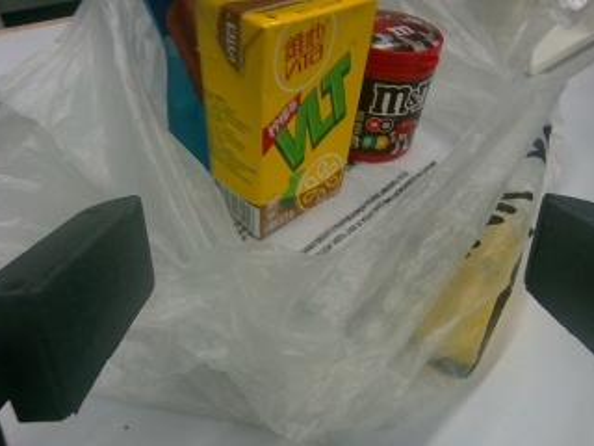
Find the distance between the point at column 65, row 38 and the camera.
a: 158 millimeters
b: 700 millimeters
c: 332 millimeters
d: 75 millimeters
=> a
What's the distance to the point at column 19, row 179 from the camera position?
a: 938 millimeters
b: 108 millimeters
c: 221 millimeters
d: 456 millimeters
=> b
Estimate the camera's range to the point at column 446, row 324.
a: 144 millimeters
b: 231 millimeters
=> a
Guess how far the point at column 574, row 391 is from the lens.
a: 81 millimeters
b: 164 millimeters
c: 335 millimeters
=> b
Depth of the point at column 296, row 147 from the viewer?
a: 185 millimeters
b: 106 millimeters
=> a
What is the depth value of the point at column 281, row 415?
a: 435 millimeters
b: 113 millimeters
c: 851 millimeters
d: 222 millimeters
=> b
